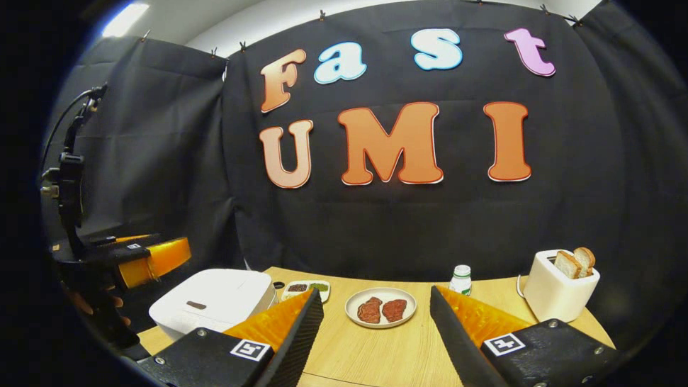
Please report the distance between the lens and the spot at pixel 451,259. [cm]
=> Estimated at 71.9 cm.
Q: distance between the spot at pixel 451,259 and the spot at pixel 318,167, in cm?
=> It's about 63.6 cm.
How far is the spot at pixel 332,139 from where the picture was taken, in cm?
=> Roughly 84.2 cm.
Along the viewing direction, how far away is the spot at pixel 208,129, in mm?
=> Close to 1035 mm.
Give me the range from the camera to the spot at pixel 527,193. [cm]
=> The camera is 59.0 cm from the spot at pixel 527,193.
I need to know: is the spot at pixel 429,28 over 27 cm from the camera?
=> yes
